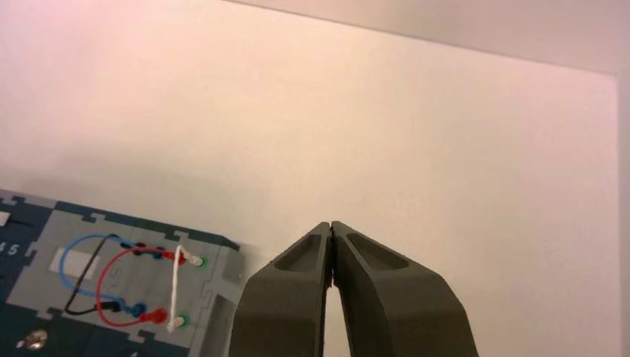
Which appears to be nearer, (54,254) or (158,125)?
(54,254)

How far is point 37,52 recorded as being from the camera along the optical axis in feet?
1.803

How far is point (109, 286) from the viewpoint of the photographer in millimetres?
319

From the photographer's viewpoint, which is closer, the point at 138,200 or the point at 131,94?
the point at 138,200

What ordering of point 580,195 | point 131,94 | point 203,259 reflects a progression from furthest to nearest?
1. point 131,94
2. point 580,195
3. point 203,259

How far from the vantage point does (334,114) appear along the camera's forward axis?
1.573 feet

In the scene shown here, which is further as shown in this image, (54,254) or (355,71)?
(355,71)

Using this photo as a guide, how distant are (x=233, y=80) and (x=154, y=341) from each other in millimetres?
379

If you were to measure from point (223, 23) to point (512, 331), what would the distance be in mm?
627

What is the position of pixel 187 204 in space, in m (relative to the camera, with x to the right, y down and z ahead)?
(-0.173, 0.035, 0.436)

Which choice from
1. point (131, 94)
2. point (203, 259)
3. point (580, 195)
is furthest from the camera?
point (131, 94)

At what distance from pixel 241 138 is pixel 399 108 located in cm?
24.1

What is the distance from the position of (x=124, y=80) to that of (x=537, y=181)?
64.6 cm

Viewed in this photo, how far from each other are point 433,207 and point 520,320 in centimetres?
16.2

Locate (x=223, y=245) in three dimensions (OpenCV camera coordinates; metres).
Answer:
(-0.093, 0.070, 0.331)

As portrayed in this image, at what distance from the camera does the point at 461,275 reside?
0.387 meters

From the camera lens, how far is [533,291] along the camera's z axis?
0.377 metres

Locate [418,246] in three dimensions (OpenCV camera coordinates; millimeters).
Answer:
(135, 86, 402)

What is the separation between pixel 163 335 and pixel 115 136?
1.062ft

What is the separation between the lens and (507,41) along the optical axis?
0.487m

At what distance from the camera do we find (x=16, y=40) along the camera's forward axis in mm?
561

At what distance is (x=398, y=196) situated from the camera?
0.428 m

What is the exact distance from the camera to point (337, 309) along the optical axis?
14.93 inches
